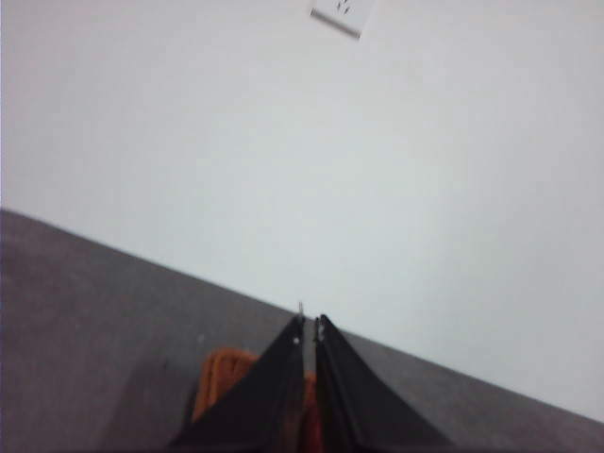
Looking at this photo, what's the depth of the basket @ (219, 378) in centimetres? Tell me briefly.
Maybe 40.1 cm.
Guess how far the spot at pixel (388, 106) is from the lens. Give it in centimetres. Answer in a sentence.
That's 73.4 cm.
Quick one: depth of the spot at pixel (152, 170) in centimetres? Answer in a sentence.
That's 70.7 cm.
Report the depth value at the spot at pixel (359, 385). Give it in centimetres. Tell me briefly.
Roughly 8.6 cm.
So how far away from us is the spot at pixel (384, 388) in this picture in centimetres? Tell me briefly.
About 8.5 cm.
Give the 3D distance separating the spot at pixel (388, 106) and the spot at pixel (152, 170). Give it in centimetres. Tell me briefly.
About 41.0 cm, straight-line.
what is distance of the spot at pixel (501, 276) to the camera
Give it in centimetres. Tell me briefly.
Approximately 83.7 cm.
